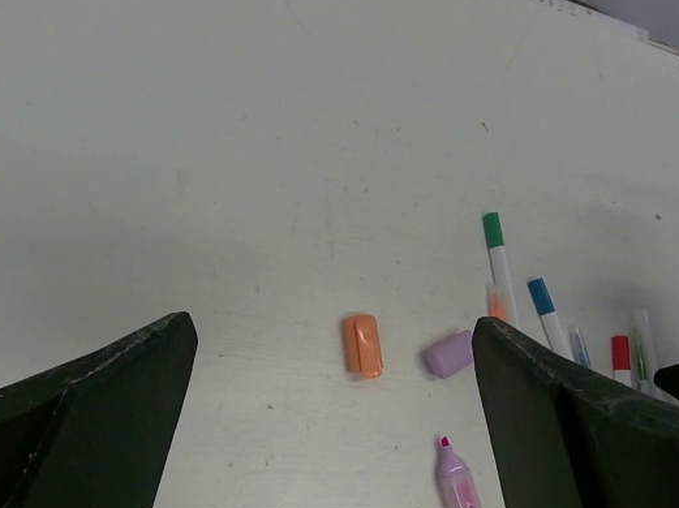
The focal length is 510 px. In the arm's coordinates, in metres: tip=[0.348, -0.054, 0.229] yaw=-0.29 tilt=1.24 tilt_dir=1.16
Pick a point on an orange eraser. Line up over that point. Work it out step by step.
Orange eraser: at (361, 335)
Spot straight below the gripper: (234, 393)
Error right in the image ≈ 0.083 m
Error up in the image ≈ 0.043 m
Image right, in the arm's axes = (cos(yaw), sin(yaw)) = (cos(-0.29), sin(-0.29)) = (0.958, -0.286)
Image up, in the arm's axes = (-sin(yaw), cos(yaw)) = (0.286, 0.958)
Move = error right * image right + error up * image up = 0.083 * (0.958, -0.286) + 0.043 * (0.286, 0.958) = (0.092, 0.017) m
Target = tip + move = (0.348, -0.054) + (0.092, 0.017) = (0.440, -0.037) m
Length of the move = sqrt(0.092^2 + 0.017^2) = 0.094 m
Lined up already (within 0.02 m)? 0.094 >= 0.02, so no
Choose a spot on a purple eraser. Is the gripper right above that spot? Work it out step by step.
Purple eraser: at (447, 356)
Spot straight below the gripper: (234, 393)
Error right in the image ≈ 0.149 m
Error up in the image ≈ 0.031 m
Image right, in the arm's axes = (cos(yaw), sin(yaw)) = (cos(-0.29), sin(-0.29)) = (0.958, -0.286)
Image up, in the arm's axes = (-sin(yaw), cos(yaw)) = (0.286, 0.958)
Move = error right * image right + error up * image up = 0.149 * (0.958, -0.286) + 0.031 * (0.286, 0.958) = (0.152, -0.013) m
Target = tip + move = (0.348, -0.054) + (0.152, -0.013) = (0.500, -0.067) m
Length of the move = sqrt(0.152^2 + (-0.013)^2) = 0.153 m
Lined up (within 0.02 m)? 0.153 >= 0.02, so no
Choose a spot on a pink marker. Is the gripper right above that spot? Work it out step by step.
Pink marker: at (456, 482)
Spot straight below the gripper: (234, 393)
Error right in the image ≈ 0.158 m
Error up in the image ≈ -0.056 m
Image right, in the arm's axes = (cos(yaw), sin(yaw)) = (cos(-0.29), sin(-0.29)) = (0.958, -0.286)
Image up, in the arm's axes = (-sin(yaw), cos(yaw)) = (0.286, 0.958)
Move = error right * image right + error up * image up = 0.158 * (0.958, -0.286) + (-0.056) * (0.286, 0.958) = (0.135, -0.099) m
Target = tip + move = (0.348, -0.054) + (0.135, -0.099) = (0.483, -0.153) m
Length of the move = sqrt(0.135^2 + (-0.099)^2) = 0.167 m
Lined up (within 0.02 m)? 0.167 >= 0.02, so no
